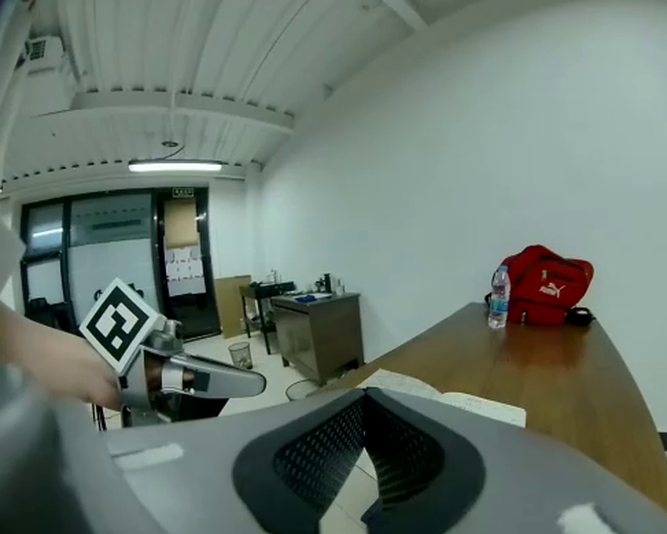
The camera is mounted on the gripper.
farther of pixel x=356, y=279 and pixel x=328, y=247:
Pixel x=328, y=247
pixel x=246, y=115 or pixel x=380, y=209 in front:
Pixel x=380, y=209
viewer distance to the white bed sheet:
Not found
